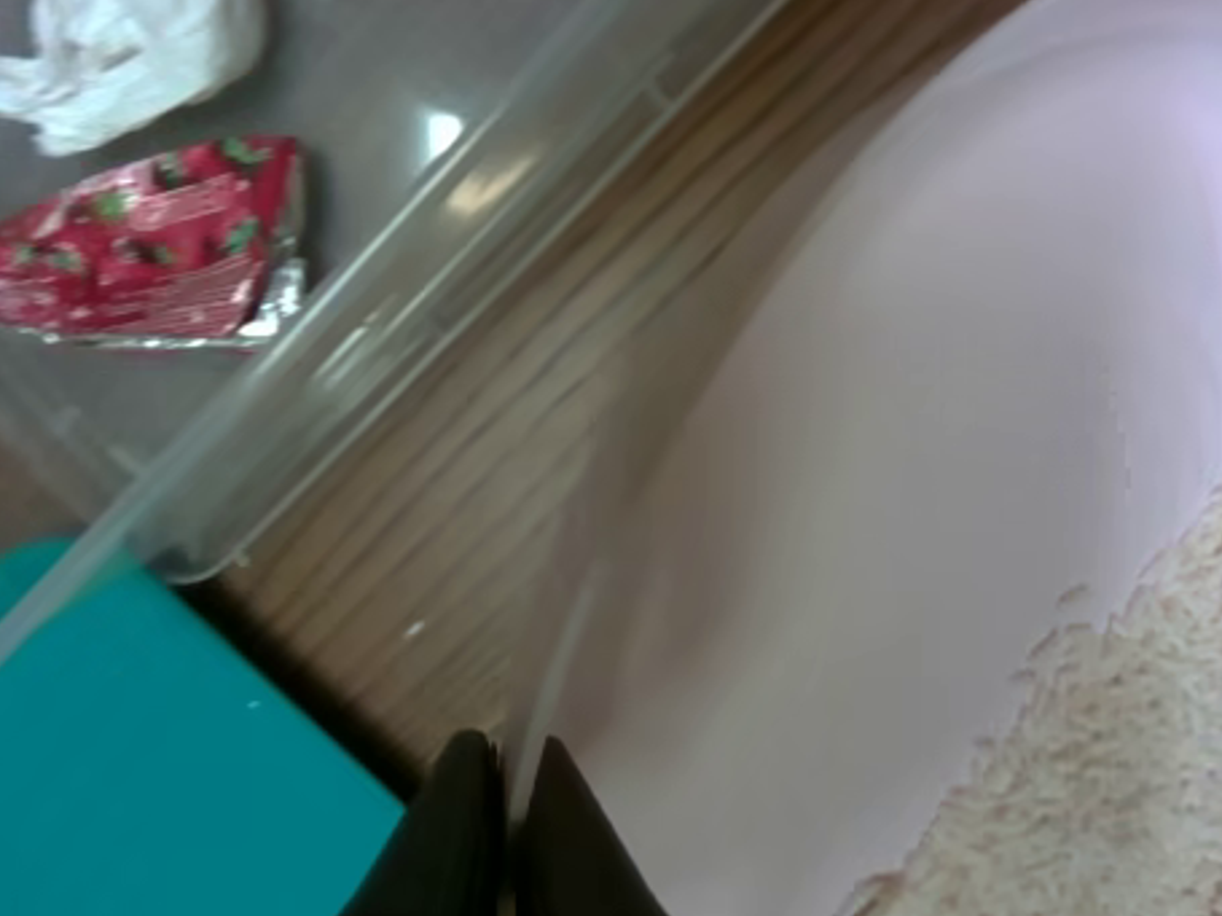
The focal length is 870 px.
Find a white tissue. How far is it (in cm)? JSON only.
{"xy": [138, 47], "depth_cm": 21.8}
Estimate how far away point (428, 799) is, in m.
0.078
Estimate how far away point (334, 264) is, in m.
0.245
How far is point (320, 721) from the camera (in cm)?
27.7
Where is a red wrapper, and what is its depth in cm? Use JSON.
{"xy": [130, 261], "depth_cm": 24.1}
